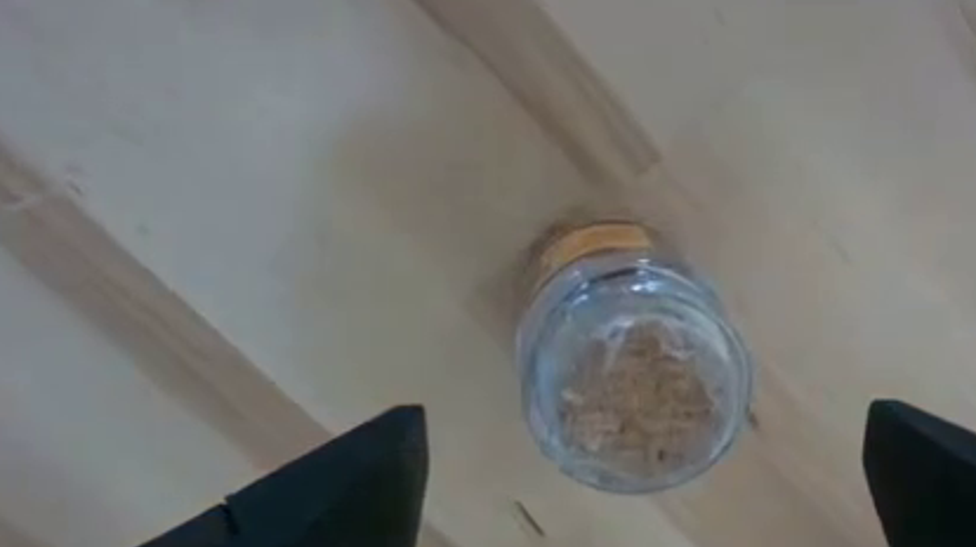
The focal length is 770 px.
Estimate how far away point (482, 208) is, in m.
0.17
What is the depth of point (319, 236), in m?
0.17
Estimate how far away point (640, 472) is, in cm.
12.6
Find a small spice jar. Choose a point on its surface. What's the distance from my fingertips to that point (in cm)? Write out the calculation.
Where the fingertips would meet: at (665, 442), depth ≈ 10.9 cm
Small spice jar: at (635, 368), depth ≈ 12.1 cm
Forward = object depth − fingertip depth = 12.1 − 10.9 = 1.2 cm
Right of the fingertips ≈ -0.4 cm
Down from the fingertips ≈ -0.9 cm
Distance = √(forward² + right² + down²) = √(1.2² + (-0.4)² + (-0.9)²) = 1.6 cm
